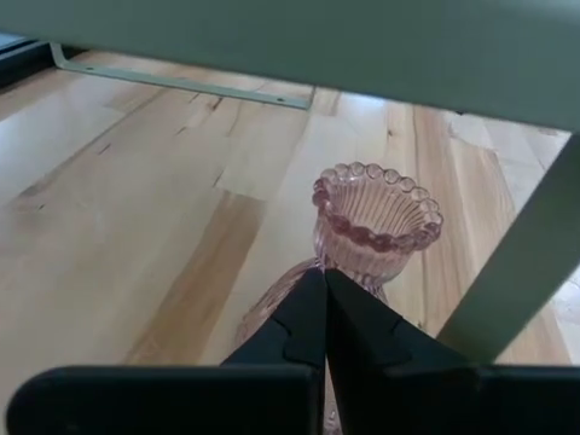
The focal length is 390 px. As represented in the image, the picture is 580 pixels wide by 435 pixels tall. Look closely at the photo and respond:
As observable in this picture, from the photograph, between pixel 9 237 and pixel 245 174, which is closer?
pixel 9 237

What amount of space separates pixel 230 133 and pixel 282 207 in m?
0.098

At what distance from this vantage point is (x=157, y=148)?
11.35 inches

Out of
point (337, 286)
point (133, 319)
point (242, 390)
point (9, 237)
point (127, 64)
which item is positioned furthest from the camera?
point (127, 64)

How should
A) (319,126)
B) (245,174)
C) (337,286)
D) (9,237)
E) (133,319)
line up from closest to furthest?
1. (337,286)
2. (133,319)
3. (9,237)
4. (245,174)
5. (319,126)

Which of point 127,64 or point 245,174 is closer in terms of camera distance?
point 245,174

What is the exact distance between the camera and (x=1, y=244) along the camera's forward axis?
201 millimetres

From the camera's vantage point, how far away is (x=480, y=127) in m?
0.422

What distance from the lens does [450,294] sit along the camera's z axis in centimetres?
22.6

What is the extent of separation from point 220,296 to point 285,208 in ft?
0.273

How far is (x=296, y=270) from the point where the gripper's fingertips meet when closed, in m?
0.112

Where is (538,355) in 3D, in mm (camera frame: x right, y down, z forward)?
(131, 73, 204)

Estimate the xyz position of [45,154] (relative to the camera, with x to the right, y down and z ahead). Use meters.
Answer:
(-0.165, -0.043, 0.262)

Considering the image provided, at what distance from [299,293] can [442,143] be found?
33.5 centimetres

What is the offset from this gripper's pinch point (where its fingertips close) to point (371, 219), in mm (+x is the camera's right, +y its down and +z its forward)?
(18, -20, 26)

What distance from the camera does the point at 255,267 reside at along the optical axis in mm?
217

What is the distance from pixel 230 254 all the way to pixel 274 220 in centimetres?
4.2

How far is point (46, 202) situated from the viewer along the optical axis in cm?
22.9

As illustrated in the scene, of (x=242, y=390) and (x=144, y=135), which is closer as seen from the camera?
(x=242, y=390)

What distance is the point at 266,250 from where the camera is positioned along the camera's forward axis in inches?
8.99

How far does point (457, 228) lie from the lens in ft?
0.907

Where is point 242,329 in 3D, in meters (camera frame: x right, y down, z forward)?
(-0.023, 0.053, 0.186)

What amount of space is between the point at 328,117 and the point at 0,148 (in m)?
0.263

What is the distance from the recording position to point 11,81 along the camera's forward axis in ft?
1.079

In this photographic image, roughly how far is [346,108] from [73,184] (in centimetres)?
26.4

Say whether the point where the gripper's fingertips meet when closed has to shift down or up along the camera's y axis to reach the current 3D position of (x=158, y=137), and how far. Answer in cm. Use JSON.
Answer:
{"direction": "up", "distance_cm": 8.2}

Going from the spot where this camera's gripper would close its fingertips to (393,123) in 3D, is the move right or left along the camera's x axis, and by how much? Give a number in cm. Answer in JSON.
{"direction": "right", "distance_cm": 9.3}
